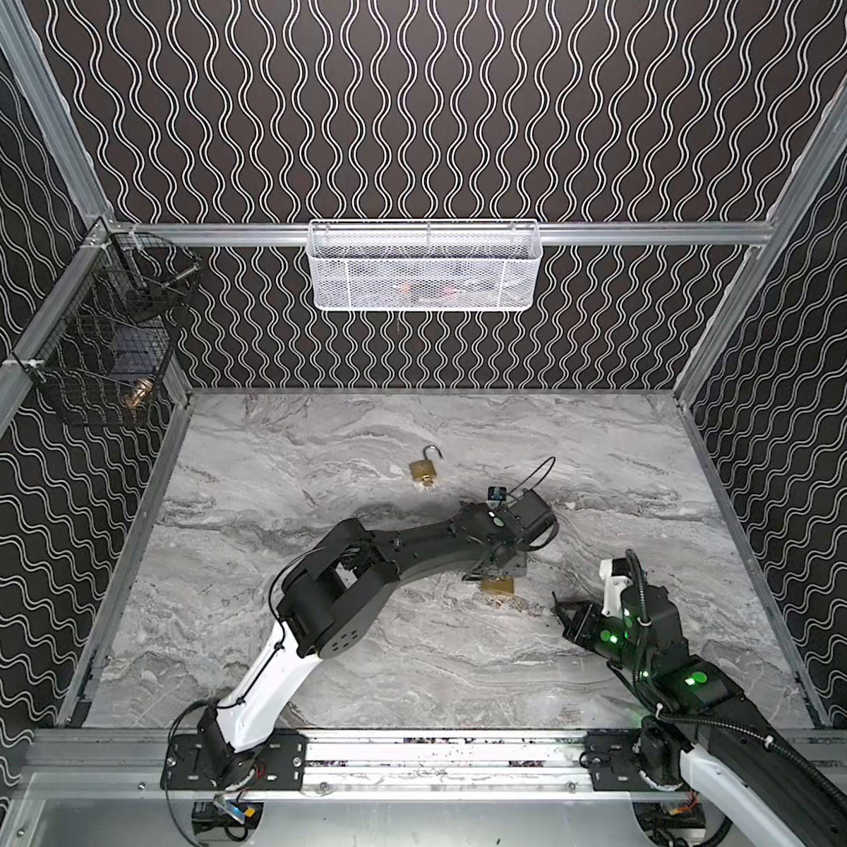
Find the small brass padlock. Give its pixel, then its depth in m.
(423, 473), 1.069 m
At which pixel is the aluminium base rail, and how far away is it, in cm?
(451, 767), 76.5 cm
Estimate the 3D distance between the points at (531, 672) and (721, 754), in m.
0.300
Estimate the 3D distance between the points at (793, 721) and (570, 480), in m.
0.511
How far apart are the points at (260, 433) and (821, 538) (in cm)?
104.6
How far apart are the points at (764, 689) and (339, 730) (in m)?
0.665
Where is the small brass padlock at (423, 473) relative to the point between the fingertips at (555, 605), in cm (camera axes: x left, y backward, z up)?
21.0, -20.6, 20.7
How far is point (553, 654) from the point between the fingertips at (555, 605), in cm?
7.9
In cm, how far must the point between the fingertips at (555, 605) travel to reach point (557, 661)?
8.8
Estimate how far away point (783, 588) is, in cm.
94.0
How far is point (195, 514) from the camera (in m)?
1.023
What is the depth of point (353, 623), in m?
0.528
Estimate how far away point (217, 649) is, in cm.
86.7
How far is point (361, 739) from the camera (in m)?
0.790
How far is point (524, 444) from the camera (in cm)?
113.7
